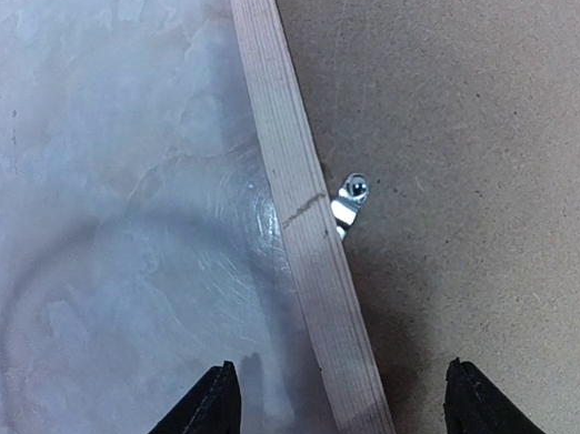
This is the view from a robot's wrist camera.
Please estimate the fingertips' distance from the small metal turn clip at pixel column 352, row 198. I need it in m.
Answer:
roughly 0.054 m
